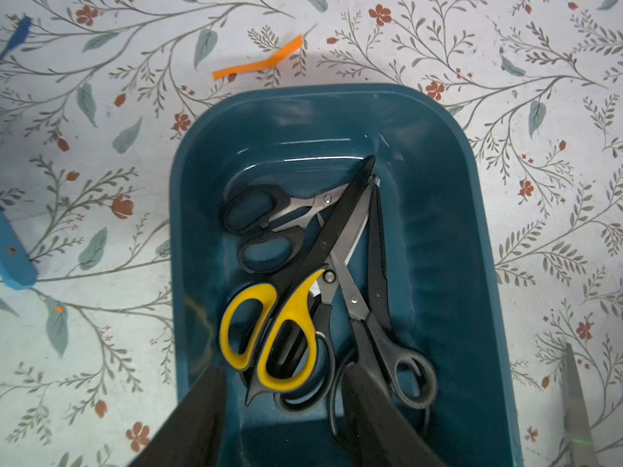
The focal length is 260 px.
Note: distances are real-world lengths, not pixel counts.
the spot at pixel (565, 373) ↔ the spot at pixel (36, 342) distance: 38.0 cm
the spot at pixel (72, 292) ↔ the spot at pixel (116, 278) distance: 3.1 cm
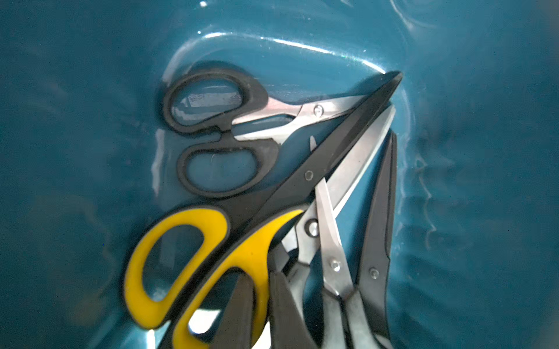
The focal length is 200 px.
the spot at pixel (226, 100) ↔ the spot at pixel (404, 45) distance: 9.8 cm
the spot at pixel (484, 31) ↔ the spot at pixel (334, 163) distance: 7.7 cm
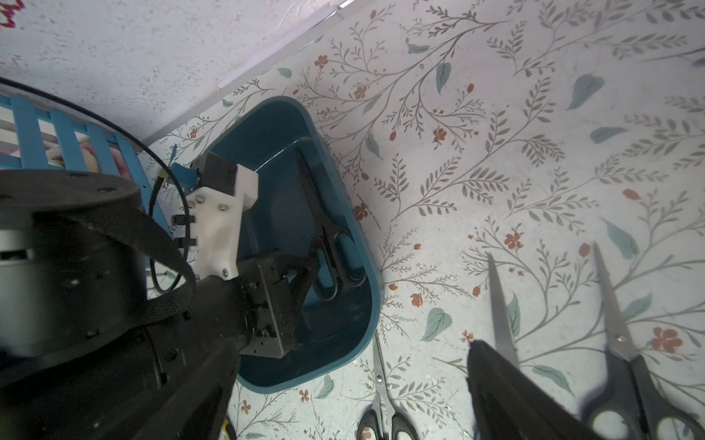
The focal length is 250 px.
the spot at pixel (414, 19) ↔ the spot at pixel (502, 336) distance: 31.5 cm
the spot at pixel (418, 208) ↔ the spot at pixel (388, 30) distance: 20.4 cm
